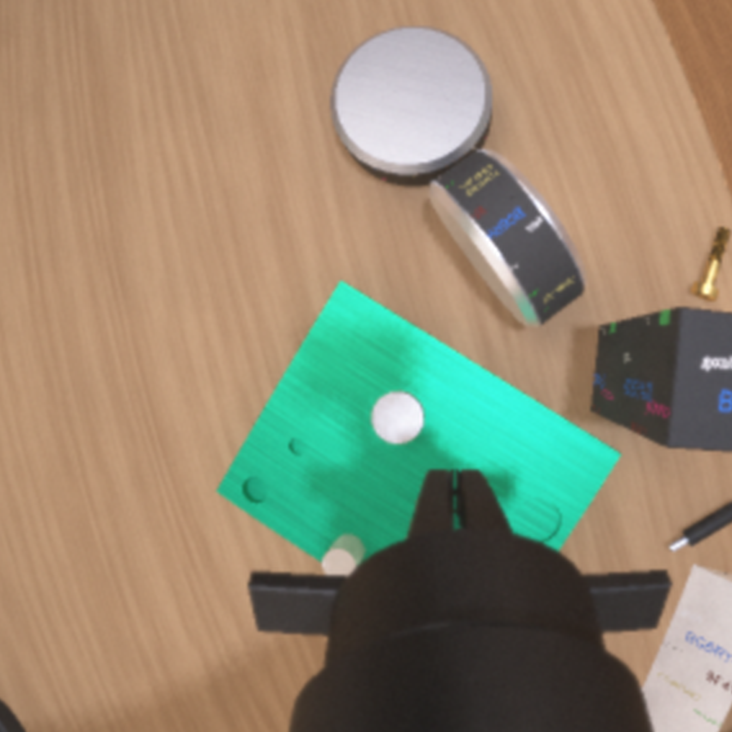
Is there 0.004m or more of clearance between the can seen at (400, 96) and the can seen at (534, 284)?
Yep.

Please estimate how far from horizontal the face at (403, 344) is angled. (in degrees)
0

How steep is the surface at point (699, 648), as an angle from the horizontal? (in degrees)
51

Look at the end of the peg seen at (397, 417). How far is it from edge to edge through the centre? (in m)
0.025

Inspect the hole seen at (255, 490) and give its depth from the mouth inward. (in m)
0.009

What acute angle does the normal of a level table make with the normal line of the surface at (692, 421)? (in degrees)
0

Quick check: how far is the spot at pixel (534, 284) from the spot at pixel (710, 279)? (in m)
0.121

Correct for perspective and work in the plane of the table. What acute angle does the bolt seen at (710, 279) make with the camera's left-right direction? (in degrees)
69

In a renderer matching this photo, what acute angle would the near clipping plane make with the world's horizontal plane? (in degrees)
9

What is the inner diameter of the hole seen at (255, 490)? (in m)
0.015

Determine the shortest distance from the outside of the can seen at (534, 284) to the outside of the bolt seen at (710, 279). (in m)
0.070

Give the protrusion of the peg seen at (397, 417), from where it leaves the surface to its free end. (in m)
0.013

